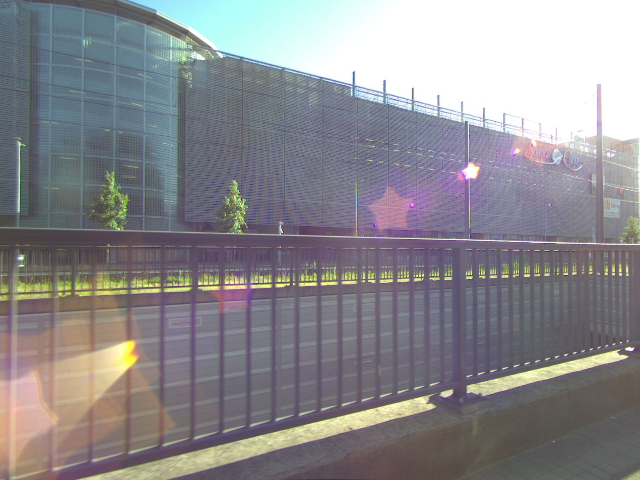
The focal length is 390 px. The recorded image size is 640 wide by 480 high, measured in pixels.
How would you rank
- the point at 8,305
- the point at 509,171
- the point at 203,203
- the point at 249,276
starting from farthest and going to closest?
the point at 509,171
the point at 203,203
the point at 249,276
the point at 8,305

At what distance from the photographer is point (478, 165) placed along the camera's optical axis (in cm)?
6574

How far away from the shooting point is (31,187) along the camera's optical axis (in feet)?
123

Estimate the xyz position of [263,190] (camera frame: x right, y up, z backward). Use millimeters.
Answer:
(-6922, 5872, -48798)

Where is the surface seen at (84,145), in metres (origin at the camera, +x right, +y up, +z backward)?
(-22.43, 8.61, -38.31)

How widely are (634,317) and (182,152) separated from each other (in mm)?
45369

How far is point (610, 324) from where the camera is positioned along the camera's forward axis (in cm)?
353

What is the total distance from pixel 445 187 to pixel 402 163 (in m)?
9.75

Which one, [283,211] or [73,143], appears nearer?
[73,143]

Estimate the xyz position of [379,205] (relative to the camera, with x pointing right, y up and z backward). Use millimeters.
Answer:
(8416, 4748, -55844)

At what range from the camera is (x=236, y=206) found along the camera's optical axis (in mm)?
35319

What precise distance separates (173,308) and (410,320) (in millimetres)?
7092

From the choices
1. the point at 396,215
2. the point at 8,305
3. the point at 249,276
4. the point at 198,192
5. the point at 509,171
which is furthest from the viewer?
the point at 509,171

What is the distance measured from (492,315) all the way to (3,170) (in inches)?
1639

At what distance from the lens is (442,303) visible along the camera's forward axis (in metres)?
13.1

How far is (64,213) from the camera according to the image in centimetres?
3793

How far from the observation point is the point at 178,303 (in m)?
9.07

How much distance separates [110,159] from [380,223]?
3388 centimetres

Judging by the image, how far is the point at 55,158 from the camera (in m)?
37.7

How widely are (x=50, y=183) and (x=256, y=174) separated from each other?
2016cm

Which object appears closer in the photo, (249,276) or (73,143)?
(249,276)

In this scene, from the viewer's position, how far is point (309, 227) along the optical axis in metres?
57.6

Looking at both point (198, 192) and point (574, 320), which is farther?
point (198, 192)
